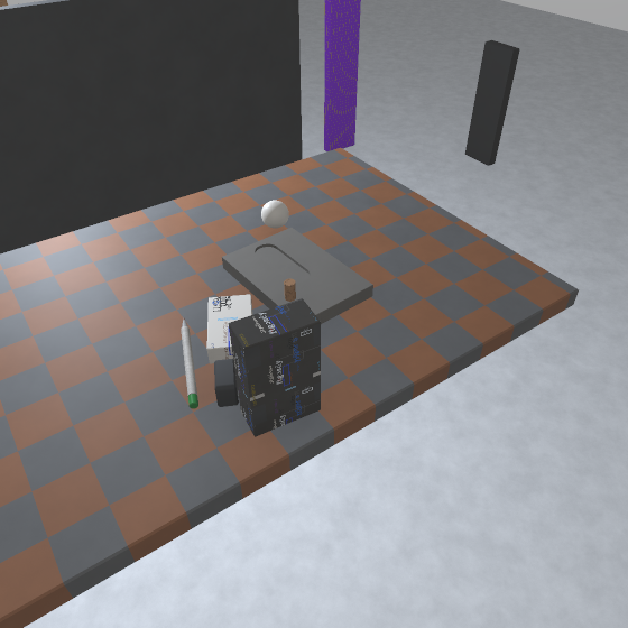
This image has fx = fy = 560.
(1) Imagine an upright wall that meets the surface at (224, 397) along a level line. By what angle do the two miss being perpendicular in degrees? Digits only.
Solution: 90
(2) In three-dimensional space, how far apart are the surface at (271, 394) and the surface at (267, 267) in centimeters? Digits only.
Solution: 26
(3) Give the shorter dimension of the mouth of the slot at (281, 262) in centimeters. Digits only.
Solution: 3
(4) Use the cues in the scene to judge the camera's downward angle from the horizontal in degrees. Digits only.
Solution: 41
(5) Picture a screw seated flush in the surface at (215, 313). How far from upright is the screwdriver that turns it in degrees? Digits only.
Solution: 0
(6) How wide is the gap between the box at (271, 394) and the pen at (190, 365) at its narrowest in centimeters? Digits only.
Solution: 5
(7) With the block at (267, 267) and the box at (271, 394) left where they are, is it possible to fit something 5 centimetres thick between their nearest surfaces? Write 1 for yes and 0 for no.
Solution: 1
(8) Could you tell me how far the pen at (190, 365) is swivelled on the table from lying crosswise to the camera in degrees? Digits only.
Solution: 76
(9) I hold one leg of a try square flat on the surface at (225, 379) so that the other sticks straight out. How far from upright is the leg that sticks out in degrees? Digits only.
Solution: 1
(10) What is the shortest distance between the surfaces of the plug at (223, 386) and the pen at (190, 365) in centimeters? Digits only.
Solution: 2
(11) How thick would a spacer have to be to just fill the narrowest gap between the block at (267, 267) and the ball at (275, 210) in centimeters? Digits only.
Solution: 2
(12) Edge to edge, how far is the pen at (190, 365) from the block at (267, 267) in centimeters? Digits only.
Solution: 10
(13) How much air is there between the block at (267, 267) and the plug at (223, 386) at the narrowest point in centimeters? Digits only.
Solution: 9
